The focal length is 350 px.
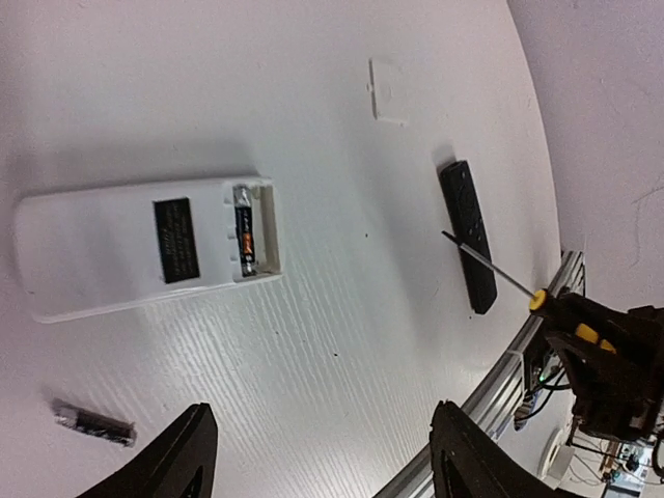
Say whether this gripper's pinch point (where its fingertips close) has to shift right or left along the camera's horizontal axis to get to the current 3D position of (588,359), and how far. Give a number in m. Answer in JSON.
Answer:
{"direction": "right", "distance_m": 0.165}

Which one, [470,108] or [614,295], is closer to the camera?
[470,108]

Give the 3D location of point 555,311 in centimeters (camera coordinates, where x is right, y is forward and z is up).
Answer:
(14.1, 18.0, -4.2)

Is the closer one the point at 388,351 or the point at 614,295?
the point at 388,351

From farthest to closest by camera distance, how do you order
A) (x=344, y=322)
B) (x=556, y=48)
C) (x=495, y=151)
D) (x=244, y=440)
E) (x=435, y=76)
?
(x=556, y=48) > (x=495, y=151) > (x=435, y=76) > (x=344, y=322) > (x=244, y=440)

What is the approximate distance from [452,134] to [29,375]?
0.36 metres

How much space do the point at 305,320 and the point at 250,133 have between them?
11.5 cm

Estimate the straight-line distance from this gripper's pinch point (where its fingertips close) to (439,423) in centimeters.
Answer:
3.4

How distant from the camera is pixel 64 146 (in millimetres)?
132

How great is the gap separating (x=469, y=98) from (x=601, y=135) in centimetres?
31.4

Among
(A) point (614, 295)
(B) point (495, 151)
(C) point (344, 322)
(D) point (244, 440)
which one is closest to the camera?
(D) point (244, 440)

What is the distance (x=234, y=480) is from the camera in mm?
185

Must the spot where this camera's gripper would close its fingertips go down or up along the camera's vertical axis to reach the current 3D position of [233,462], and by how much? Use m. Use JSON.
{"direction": "down", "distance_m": 0.082}

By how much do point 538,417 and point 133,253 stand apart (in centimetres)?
64.6

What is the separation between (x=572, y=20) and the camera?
384 millimetres

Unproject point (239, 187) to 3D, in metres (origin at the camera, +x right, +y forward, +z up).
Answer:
(-0.041, 0.171, 0.027)

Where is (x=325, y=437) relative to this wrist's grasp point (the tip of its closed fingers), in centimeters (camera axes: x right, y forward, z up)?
(0.2, 13.3, -8.6)

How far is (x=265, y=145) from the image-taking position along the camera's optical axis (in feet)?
0.64

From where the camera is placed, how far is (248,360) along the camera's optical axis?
0.629 ft

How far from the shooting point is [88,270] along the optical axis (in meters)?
0.13

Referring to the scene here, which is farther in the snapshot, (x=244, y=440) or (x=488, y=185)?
(x=488, y=185)

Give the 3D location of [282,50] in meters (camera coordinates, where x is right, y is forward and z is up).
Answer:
(-0.025, 0.199, 0.120)

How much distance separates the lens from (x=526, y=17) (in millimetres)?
433

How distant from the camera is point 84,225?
12.6 centimetres

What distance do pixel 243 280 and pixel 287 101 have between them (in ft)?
0.36

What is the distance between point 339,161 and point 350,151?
0.01 meters

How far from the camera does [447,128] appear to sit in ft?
0.99
